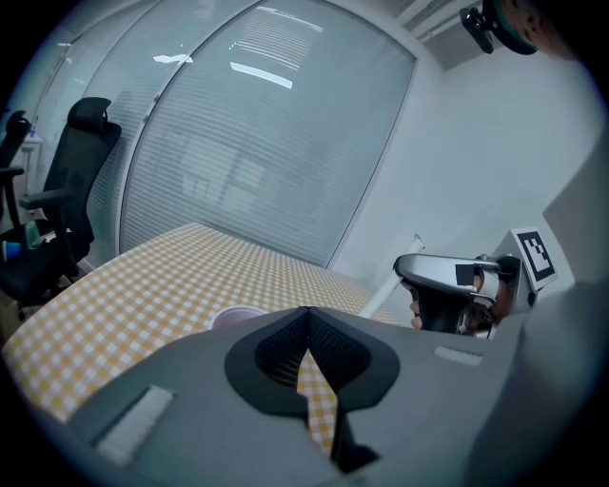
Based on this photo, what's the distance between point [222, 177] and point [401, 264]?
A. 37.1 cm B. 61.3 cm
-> B
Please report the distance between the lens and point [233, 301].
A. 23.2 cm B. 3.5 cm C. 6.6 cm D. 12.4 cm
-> A
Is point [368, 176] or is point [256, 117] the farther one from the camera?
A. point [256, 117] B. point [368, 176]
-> B
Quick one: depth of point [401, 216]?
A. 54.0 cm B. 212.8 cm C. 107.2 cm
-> A
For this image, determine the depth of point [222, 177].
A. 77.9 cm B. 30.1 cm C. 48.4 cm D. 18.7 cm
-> C
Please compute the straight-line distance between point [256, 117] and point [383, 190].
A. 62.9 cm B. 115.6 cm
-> A
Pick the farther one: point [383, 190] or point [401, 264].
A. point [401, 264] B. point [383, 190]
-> B
